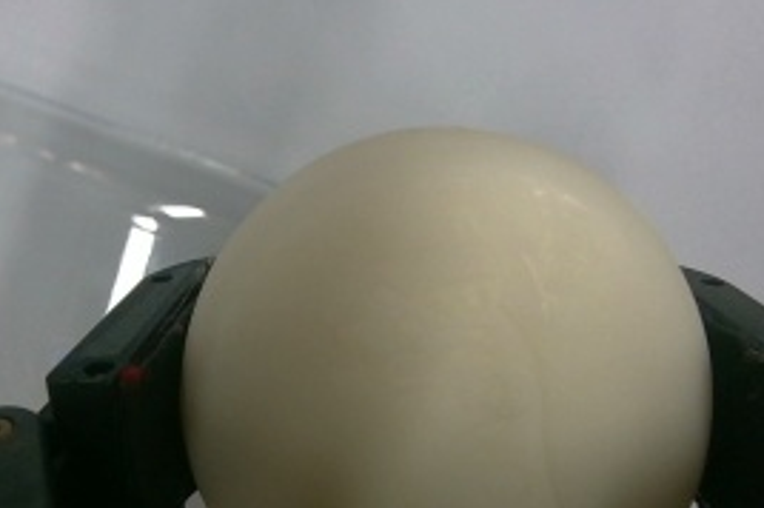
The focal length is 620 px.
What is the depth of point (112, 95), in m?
0.15
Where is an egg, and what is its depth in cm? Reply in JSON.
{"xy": [448, 366], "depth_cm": 6.9}
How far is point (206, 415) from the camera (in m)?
0.08
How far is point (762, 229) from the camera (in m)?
0.14
